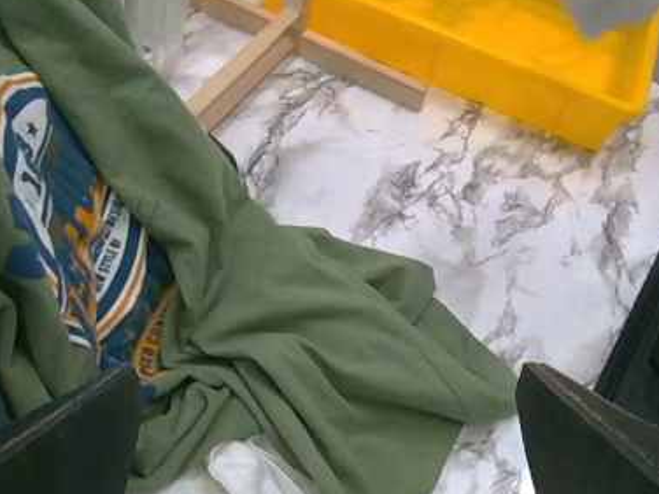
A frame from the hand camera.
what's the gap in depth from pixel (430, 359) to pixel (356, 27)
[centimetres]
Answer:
Just about 22.3 cm.
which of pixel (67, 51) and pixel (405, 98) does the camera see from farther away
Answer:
Pixel (405, 98), I'd say.
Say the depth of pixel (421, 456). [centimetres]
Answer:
Looks like 40.2 cm.
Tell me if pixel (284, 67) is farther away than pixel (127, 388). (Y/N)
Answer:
Y
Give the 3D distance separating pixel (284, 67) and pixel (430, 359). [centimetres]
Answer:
Around 33.6 cm, point to point.
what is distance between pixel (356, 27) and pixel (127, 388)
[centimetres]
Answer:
Around 54.5 cm.
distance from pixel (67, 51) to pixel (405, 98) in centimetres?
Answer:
Looks like 32.6 cm.
